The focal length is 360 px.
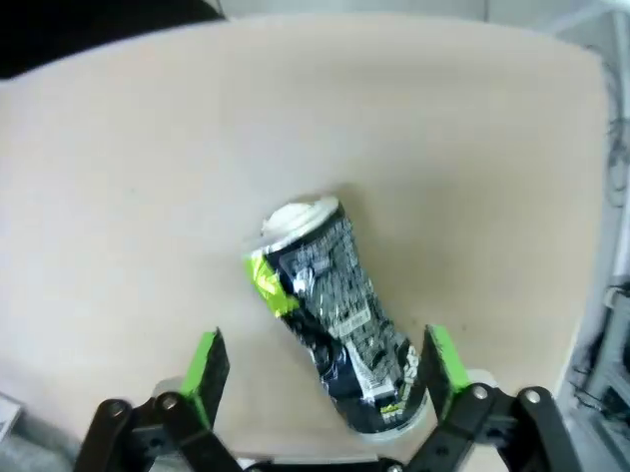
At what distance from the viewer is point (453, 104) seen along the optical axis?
0.598 ft

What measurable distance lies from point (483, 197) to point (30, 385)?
1.475 feet

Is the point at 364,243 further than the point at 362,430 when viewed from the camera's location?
Yes

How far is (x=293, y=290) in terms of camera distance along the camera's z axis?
16.2cm

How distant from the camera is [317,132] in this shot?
194 mm

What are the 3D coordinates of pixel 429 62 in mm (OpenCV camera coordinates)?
(64, -97, 178)

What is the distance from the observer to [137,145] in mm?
204

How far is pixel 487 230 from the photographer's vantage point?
197mm

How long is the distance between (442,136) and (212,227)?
14.4 centimetres

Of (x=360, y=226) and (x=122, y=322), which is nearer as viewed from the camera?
(x=360, y=226)

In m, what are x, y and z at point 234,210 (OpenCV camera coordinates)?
(-0.047, -0.015, 0.208)

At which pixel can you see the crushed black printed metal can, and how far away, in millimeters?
(333, 317), 169 millimeters

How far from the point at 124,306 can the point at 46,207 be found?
0.328 feet

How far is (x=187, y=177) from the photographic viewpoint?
206mm

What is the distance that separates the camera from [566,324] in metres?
0.205

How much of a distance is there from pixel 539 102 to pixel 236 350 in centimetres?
25.0

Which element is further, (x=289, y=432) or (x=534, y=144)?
(x=289, y=432)

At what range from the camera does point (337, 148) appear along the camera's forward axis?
195 millimetres
